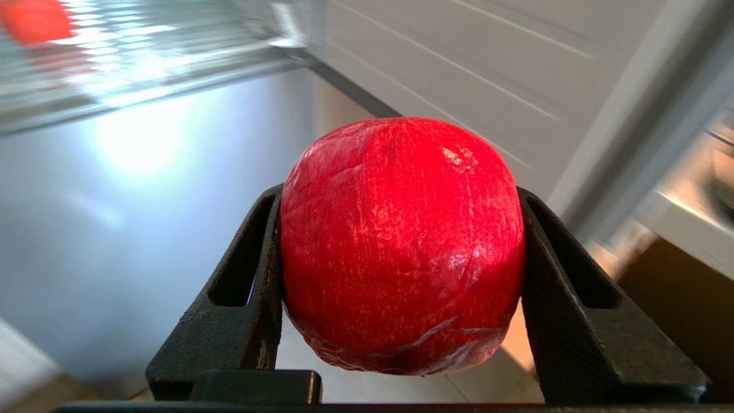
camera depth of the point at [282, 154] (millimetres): 778
